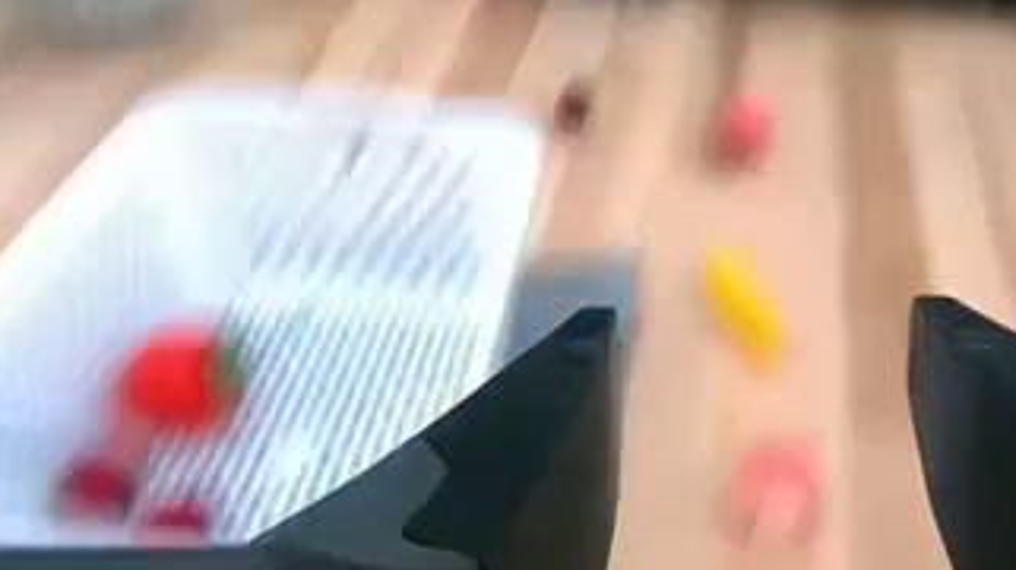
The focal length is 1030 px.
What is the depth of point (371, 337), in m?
0.404
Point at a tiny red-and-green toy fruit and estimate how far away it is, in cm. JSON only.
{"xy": [181, 375], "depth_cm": 34.1}
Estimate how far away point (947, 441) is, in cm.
9.4
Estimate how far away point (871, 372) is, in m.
0.414
